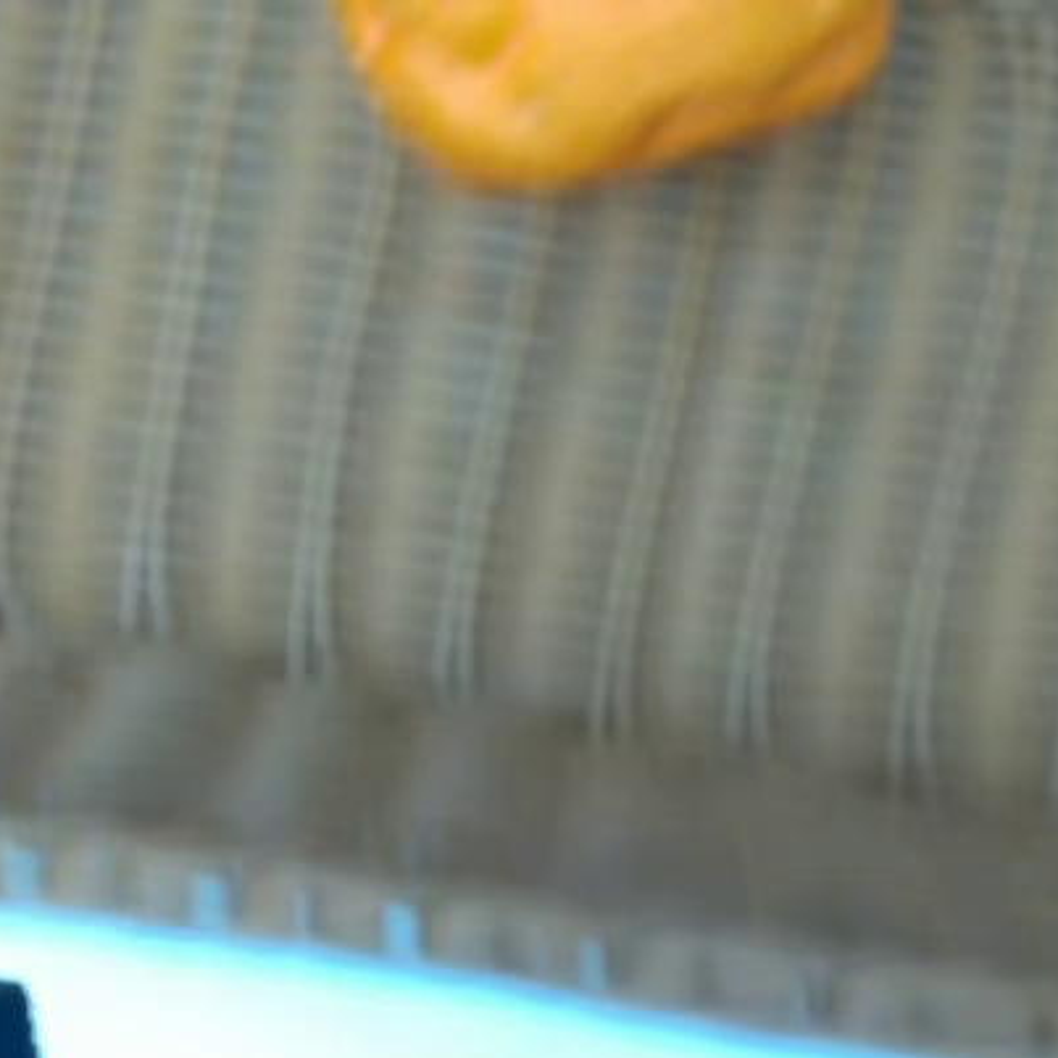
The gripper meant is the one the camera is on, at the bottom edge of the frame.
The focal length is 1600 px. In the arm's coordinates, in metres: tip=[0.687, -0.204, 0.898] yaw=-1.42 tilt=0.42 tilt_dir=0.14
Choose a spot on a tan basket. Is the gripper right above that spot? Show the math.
Tan basket: pixel (851, 580)
Where the gripper would land: (618, 880)
Gap right in the image ~ 0.040 m
Gap up in the image ~ 0.043 m
Image right, in the arm's axes = (cos(yaw), sin(yaw)) = (cos(-1.42), sin(-1.42)) = (0.150, -0.989)
Image up, in the arm's axes = (-sin(yaw), cos(yaw)) = (0.989, 0.150)
Move = gap right * image right + gap up * image up = 0.040 * (0.150, -0.989) + 0.043 * (0.989, 0.150) = (0.049, -0.033) m
Goal = tip + move = (0.687, -0.204) + (0.049, -0.033) = (0.736, -0.237) m
Distance to move = sqrt(0.049**2 + (-0.033)**2) = 0.059 m
Lined up (within 0.02 m)? 0.059 >= 0.02, so no
